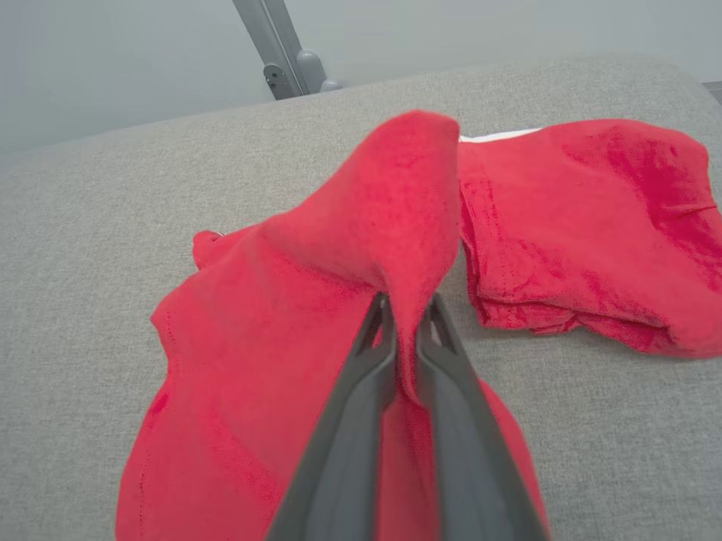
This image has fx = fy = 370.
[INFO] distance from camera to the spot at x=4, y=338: 286 millimetres
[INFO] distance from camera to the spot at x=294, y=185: 293 millimetres
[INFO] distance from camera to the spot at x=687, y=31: 458 millimetres
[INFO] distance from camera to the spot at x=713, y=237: 185 millimetres
